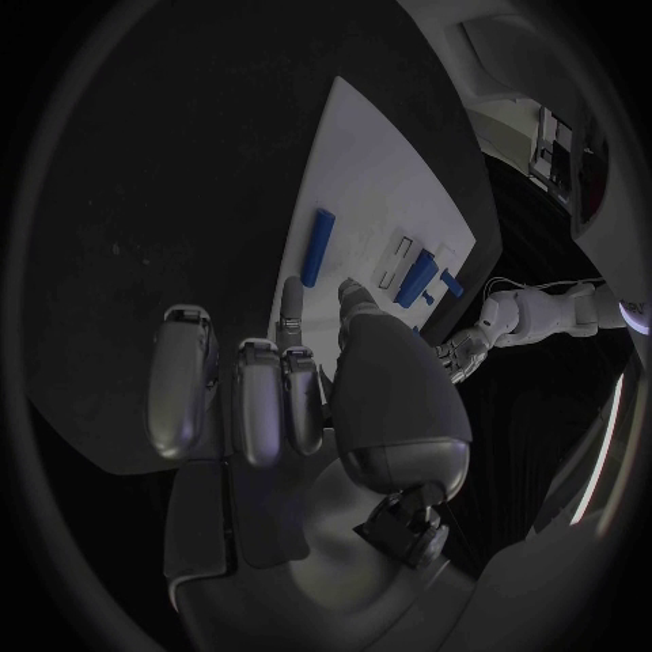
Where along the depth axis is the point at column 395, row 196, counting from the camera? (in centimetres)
15.1 centimetres
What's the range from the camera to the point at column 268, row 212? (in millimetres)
116 millimetres
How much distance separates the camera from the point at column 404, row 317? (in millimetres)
307 millimetres
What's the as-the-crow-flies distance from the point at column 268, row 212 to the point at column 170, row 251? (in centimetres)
7.3 centimetres
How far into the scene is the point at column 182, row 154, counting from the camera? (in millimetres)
68 millimetres
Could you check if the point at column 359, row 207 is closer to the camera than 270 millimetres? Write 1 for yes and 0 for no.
1
